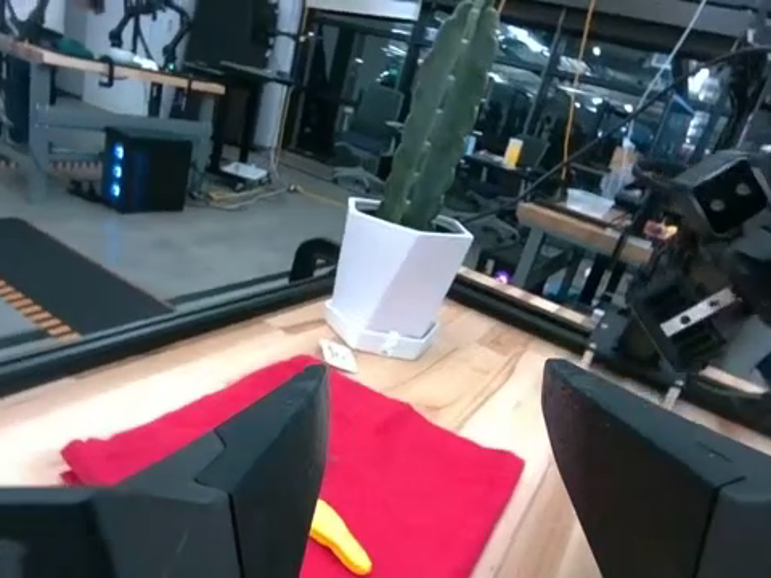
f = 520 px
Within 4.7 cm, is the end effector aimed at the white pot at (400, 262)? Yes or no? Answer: No
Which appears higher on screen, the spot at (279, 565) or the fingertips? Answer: The fingertips
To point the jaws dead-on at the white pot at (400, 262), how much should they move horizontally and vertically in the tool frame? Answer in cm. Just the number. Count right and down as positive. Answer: 0.3, 9.1
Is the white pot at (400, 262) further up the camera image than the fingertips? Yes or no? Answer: Yes
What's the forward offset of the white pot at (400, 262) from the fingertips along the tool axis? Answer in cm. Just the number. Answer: 39.8
